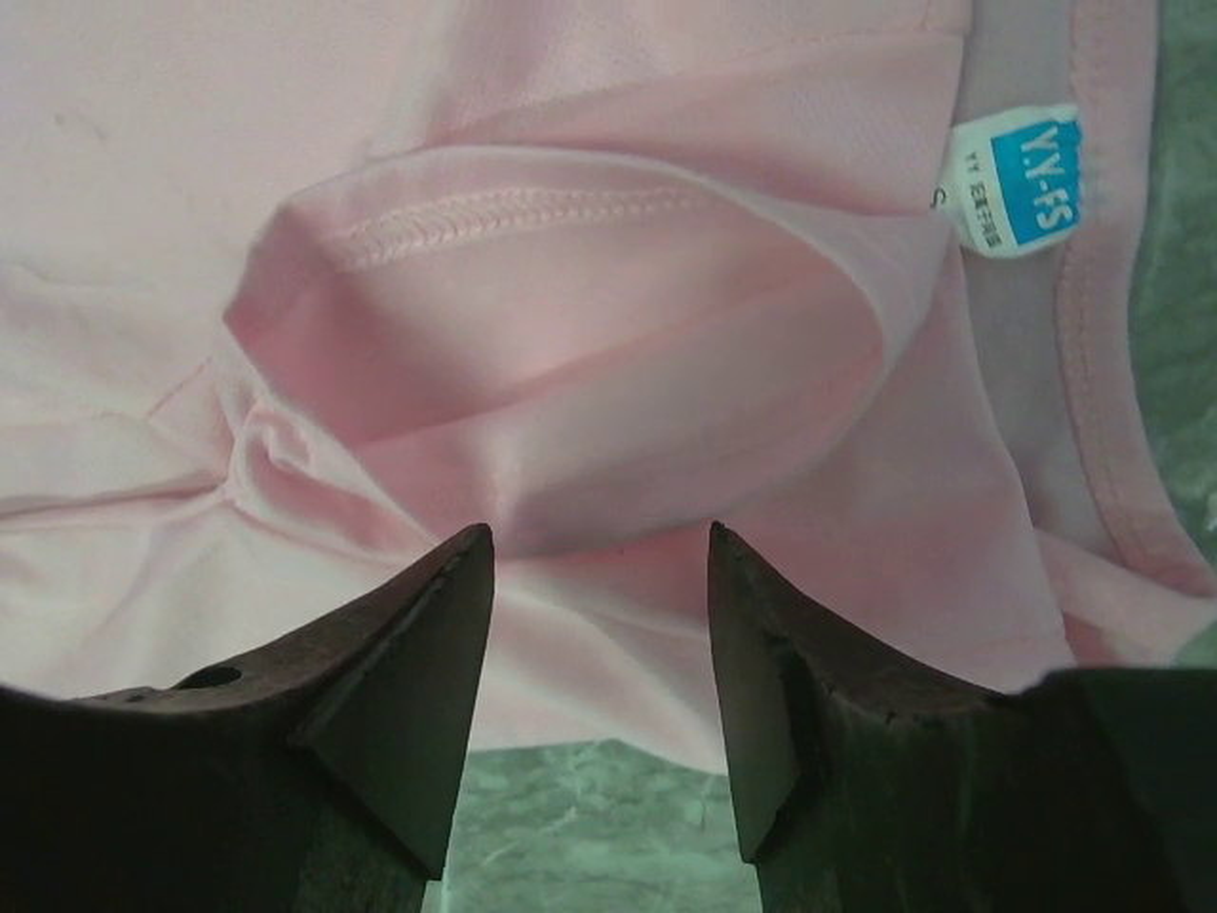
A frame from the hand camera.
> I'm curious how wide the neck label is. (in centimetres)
2.4 cm
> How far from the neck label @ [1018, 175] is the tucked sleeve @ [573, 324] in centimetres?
8.9 cm
